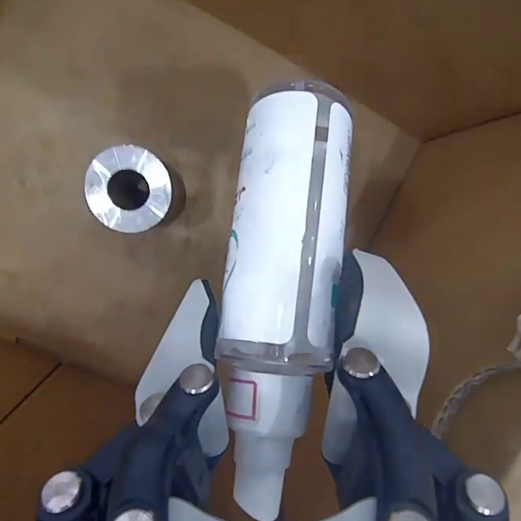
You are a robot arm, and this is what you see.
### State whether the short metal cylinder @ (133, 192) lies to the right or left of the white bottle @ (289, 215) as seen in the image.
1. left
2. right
1

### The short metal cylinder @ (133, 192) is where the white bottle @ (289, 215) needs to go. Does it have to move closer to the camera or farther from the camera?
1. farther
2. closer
1

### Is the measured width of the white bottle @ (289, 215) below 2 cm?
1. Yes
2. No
2

